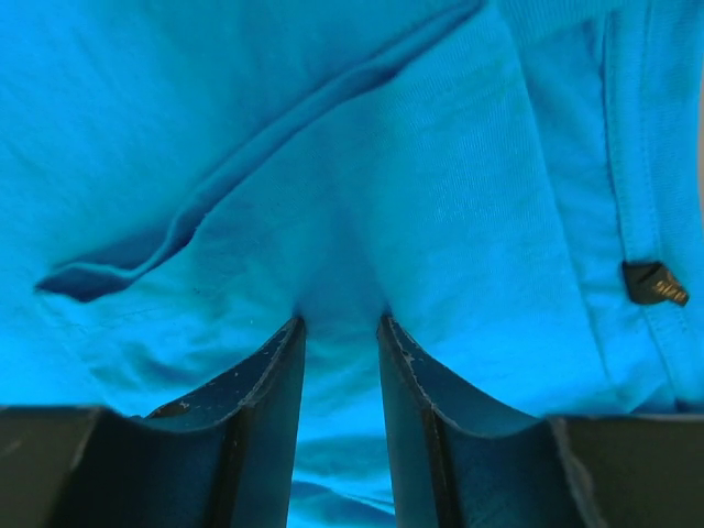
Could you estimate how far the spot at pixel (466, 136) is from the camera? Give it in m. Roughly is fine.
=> 0.11 m
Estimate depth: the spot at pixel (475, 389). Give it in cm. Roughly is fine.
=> 9 cm
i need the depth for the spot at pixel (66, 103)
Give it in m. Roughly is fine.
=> 0.11 m
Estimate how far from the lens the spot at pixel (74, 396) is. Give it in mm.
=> 159 mm
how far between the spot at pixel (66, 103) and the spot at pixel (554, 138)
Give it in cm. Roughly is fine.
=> 13 cm
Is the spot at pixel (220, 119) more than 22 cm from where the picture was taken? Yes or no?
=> no
